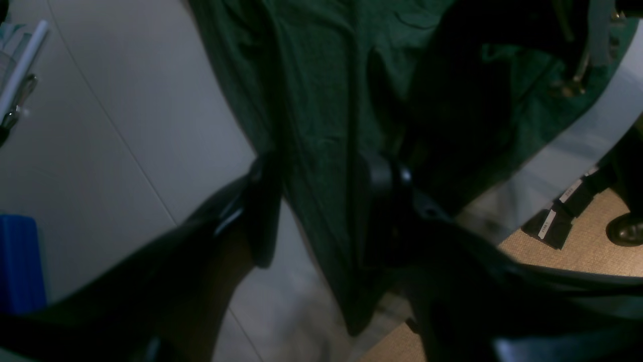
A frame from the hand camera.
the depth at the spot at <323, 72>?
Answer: 24.5 centimeters
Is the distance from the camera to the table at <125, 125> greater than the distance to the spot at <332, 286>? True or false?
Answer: True
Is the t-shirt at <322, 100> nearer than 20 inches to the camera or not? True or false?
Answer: True
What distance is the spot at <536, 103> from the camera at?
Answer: 22.4 centimeters
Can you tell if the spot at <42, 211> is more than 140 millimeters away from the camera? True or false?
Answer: True
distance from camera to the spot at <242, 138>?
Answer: 24.1 centimeters
